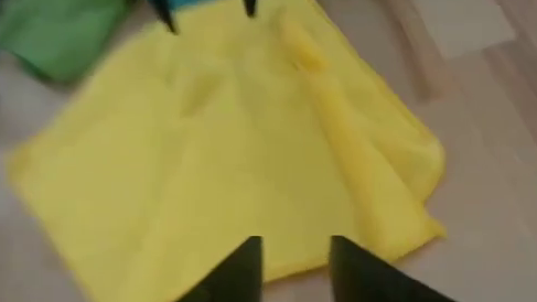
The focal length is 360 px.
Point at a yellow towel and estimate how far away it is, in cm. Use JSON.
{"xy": [149, 201], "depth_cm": 24.8}
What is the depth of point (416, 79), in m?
0.221
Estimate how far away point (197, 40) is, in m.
0.280
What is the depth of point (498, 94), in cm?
20.0
